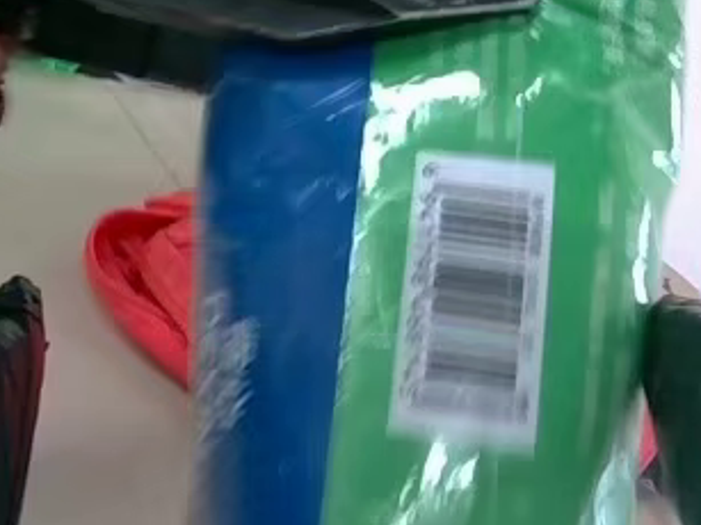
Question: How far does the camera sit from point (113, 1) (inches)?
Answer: 3.5 inches

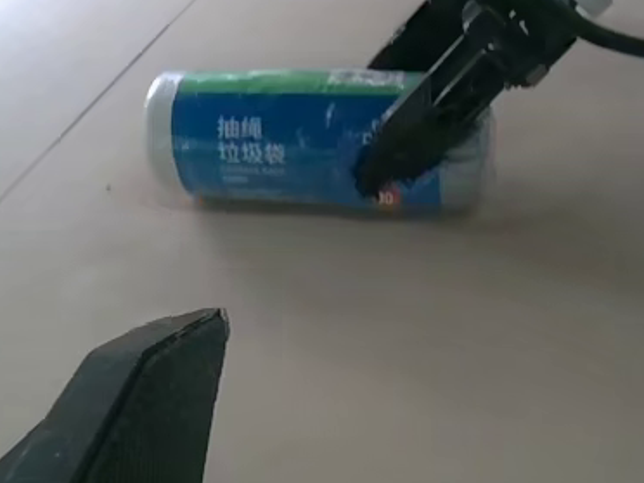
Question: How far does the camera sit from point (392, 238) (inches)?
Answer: 11.5 inches

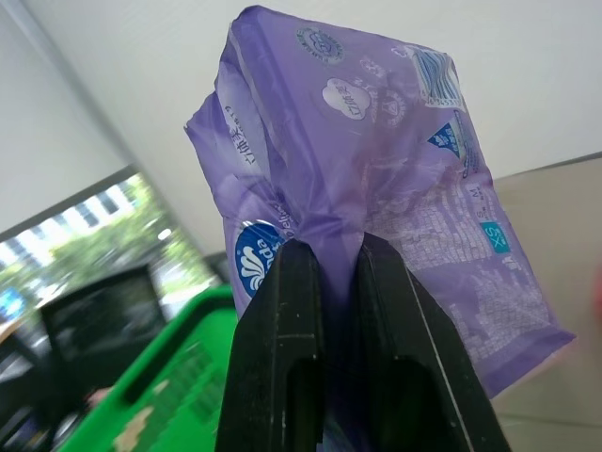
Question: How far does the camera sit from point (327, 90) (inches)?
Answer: 4.0 inches

